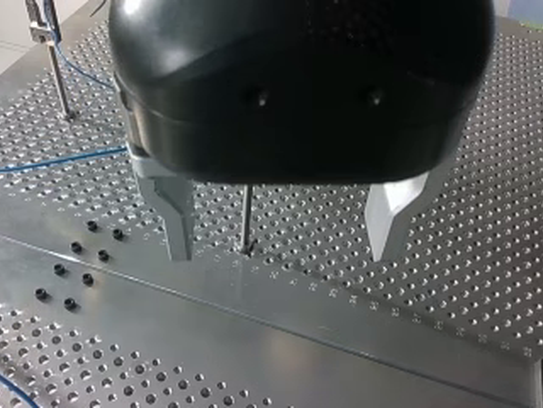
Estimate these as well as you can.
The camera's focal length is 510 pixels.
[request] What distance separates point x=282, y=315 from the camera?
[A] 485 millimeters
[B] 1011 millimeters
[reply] [A]
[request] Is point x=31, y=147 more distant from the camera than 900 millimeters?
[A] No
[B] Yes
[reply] [A]
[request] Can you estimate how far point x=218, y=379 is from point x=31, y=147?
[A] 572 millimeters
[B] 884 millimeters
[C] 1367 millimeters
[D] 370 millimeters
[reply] [D]
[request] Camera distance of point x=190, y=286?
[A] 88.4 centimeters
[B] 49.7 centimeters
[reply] [B]
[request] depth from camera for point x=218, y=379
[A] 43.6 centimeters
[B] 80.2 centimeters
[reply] [A]
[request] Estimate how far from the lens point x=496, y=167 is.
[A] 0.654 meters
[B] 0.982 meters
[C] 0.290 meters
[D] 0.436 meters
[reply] [A]
